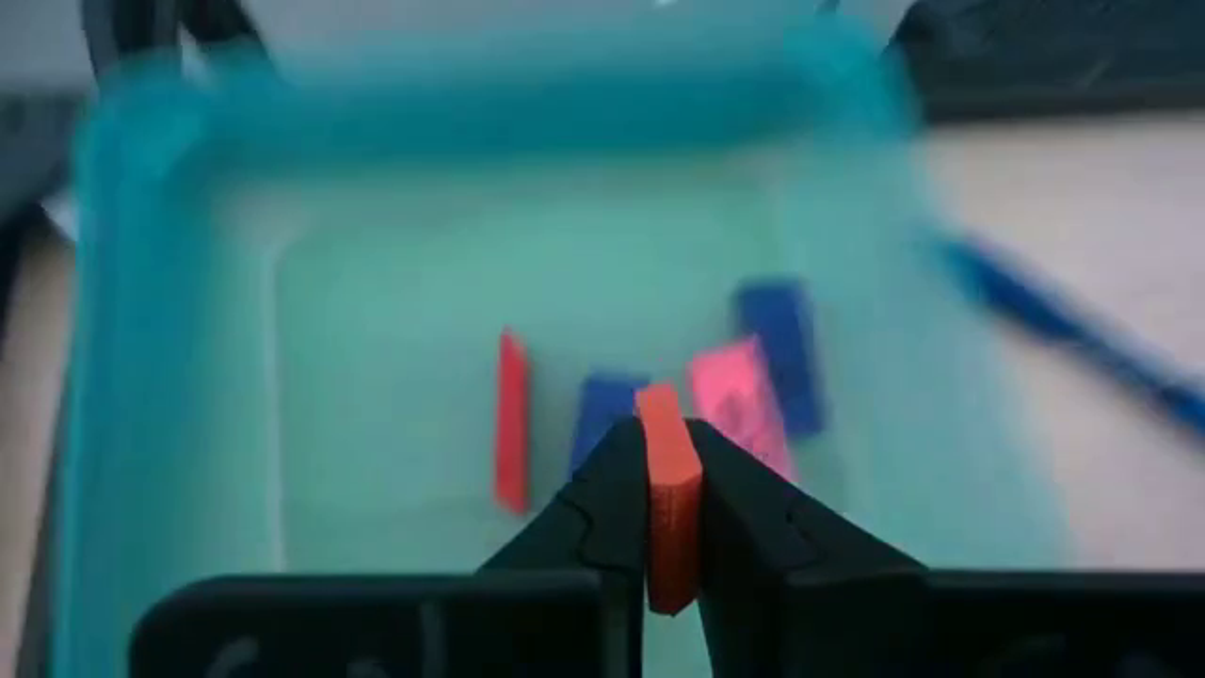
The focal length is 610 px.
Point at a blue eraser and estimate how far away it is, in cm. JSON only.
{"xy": [772, 300], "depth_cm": 19.2}
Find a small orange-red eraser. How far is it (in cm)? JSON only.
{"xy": [674, 469], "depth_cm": 8.4}
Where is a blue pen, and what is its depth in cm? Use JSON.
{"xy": [1019, 300], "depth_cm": 19.5}
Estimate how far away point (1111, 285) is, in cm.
20.4
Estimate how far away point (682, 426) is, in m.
0.101
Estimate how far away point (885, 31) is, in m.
0.224
